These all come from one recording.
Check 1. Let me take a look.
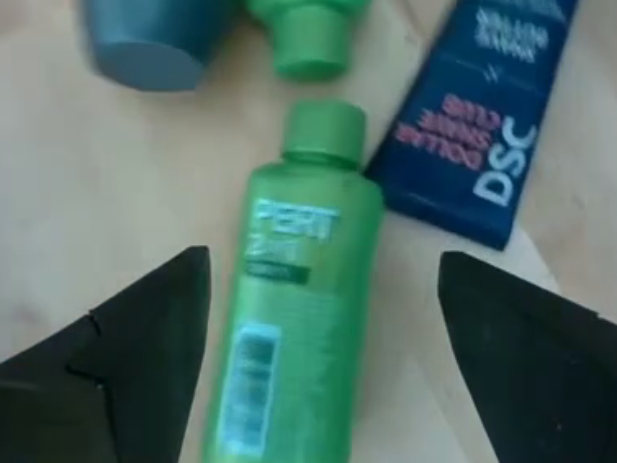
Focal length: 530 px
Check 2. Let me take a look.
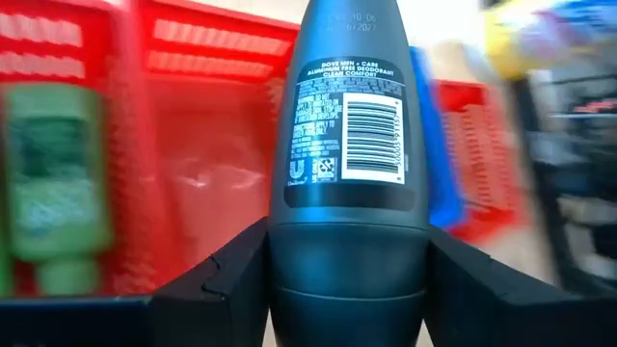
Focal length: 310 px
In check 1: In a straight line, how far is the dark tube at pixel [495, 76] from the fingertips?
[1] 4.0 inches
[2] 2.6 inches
[1]
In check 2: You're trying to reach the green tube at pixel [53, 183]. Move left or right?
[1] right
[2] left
[2]
